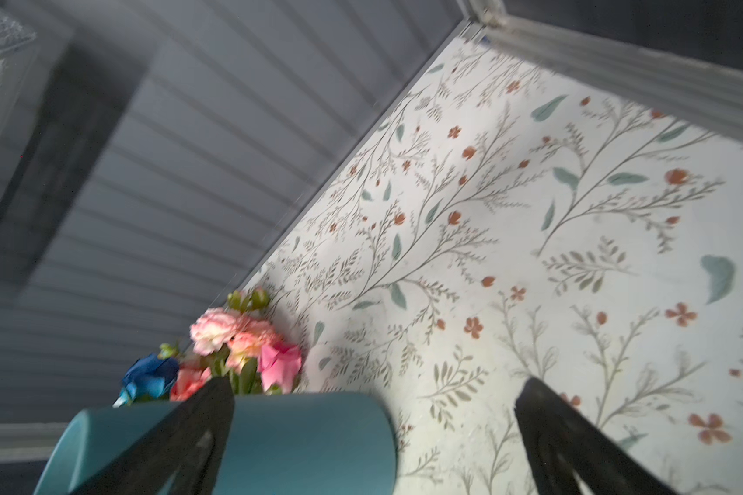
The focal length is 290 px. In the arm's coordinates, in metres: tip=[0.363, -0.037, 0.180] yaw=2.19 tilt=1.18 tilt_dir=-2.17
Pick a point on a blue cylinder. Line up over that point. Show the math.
Blue cylinder: pixel (308, 443)
Spot straight below the gripper: (537, 421)
Error right in the picture ~ -0.124 m
Error up in the picture ~ -0.014 m
Picture right, in the arm's axes = (cos(yaw), sin(yaw)) = (cos(2.19), sin(2.19)) = (-0.580, 0.814)
Picture up, in the arm's axes = (-sin(yaw), cos(yaw)) = (-0.814, -0.580)
Move = error right * picture right + error up * picture up = -0.124 * (-0.580, 0.814) + (-0.014) * (-0.814, -0.580) = (0.083, -0.093) m
New position = tip + move = (0.363, -0.037) + (0.083, -0.093) = (0.446, -0.130) m
Length of the move = sqrt(0.083**2 + (-0.093)**2) = 0.125 m
Lined up to begin with (within 0.02 m)? 0.125 >= 0.02, so no
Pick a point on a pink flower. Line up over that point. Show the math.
Pink flower: pixel (278, 368)
Spot straight below the gripper: (537, 421)
Error right in the picture ~ -0.257 m
Error up in the picture ~ 0.052 m
Picture right, in the arm's axes = (cos(yaw), sin(yaw)) = (cos(2.19), sin(2.19)) = (-0.580, 0.814)
Picture up, in the arm's axes = (-sin(yaw), cos(yaw)) = (-0.814, -0.580)
Move = error right * picture right + error up * picture up = -0.257 * (-0.580, 0.814) + 0.052 * (-0.814, -0.580) = (0.107, -0.239) m
New position = tip + move = (0.363, -0.037) + (0.107, -0.239) = (0.470, -0.276) m
Length of the move = sqrt(0.107**2 + (-0.239)**2) = 0.262 m
Lined up to begin with (within 0.02 m)? 0.262 >= 0.02, so no
